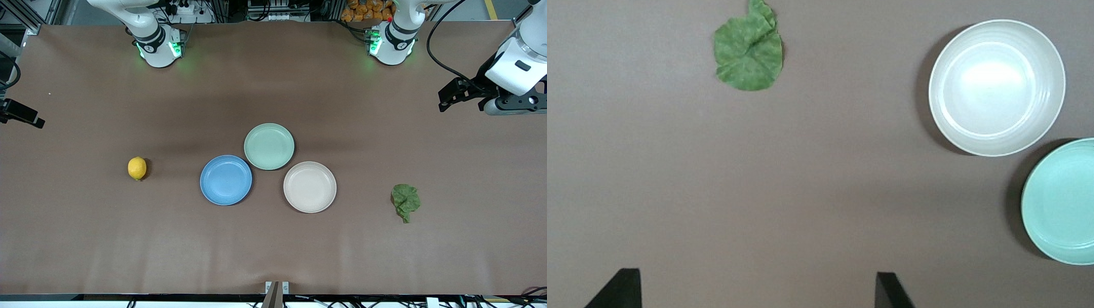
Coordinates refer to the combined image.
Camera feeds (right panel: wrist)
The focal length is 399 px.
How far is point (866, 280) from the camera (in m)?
0.641
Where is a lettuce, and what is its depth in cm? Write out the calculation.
Pixel: (748, 52)
Endpoints: (713, 39), (781, 39)
Apparent size = 781 - 713 = 68 px
Physical size ≈ 10.1 cm
Distance = focal length × physical size / apparent size = 399 × 10.1 / 68 = 59.3 cm
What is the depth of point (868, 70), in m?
0.595
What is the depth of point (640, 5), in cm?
58.5
